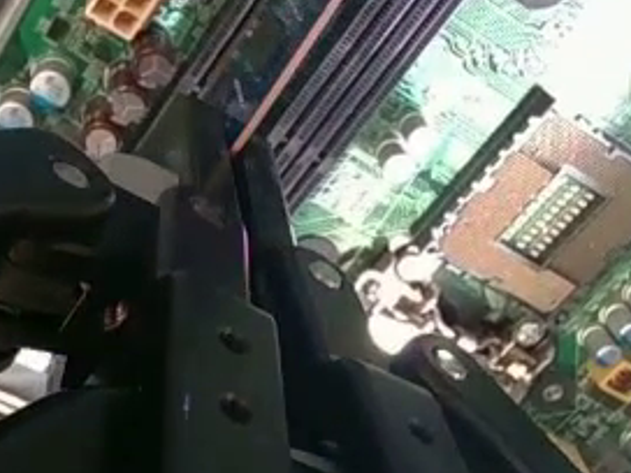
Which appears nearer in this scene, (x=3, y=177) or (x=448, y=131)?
(x=3, y=177)

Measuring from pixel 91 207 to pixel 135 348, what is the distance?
0.062 ft

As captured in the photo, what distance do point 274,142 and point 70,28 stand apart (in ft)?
0.150

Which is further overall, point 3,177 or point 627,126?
point 627,126

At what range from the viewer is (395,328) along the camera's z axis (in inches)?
8.39

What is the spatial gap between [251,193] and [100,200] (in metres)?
0.035

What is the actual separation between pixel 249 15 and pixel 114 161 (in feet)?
0.179

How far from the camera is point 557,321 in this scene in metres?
0.225

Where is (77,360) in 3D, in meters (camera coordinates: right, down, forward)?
(-0.028, 0.015, 0.108)

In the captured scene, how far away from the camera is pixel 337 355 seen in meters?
0.106

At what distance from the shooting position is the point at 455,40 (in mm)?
184

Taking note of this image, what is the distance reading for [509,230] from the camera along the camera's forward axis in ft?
0.688

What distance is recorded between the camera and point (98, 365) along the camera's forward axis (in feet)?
0.348

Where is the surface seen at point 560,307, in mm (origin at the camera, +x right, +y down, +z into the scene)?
(55, 16, 223)

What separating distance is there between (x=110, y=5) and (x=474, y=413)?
95mm

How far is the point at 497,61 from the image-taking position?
18.8 cm

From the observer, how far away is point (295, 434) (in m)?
0.101

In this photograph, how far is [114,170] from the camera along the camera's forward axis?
12.4cm

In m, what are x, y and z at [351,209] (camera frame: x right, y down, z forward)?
(0.007, -0.006, 0.201)

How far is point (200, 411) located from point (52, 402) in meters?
0.015
